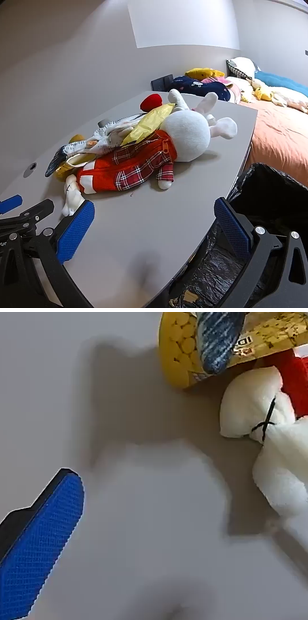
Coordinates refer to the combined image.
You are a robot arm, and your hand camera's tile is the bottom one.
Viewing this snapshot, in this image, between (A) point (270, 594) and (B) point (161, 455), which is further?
(B) point (161, 455)

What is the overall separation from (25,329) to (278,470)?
0.217 m

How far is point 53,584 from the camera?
16.6cm

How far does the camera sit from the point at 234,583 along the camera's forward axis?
156 mm

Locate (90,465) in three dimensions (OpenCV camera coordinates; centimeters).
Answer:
(-3.5, 0.1, 19.3)

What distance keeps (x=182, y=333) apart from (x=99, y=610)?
141 millimetres

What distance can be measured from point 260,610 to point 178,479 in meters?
0.078

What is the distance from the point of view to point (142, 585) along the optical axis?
0.162 meters

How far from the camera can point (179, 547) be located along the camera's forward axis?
0.550 ft

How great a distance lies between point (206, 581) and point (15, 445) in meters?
0.134

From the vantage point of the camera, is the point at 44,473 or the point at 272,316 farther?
the point at 44,473

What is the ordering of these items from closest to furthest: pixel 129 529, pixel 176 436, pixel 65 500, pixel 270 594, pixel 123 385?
1. pixel 65 500
2. pixel 270 594
3. pixel 129 529
4. pixel 176 436
5. pixel 123 385

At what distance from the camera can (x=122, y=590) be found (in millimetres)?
161

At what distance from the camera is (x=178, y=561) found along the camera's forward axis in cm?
16.4

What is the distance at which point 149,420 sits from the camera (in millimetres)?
202

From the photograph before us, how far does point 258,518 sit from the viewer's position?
0.168 m

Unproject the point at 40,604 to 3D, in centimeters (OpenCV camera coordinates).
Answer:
(-5.9, 7.1, 16.2)
